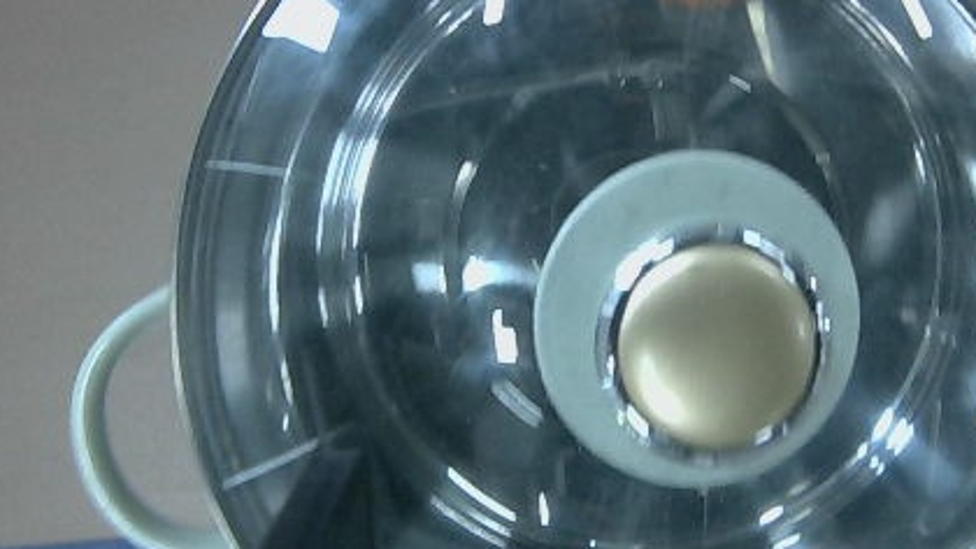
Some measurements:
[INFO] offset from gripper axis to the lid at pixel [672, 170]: 2mm left; 37mm up
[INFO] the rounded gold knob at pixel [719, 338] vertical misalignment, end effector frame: 7mm up
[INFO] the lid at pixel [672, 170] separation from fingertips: 70mm
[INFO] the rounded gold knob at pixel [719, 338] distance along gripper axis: 46mm
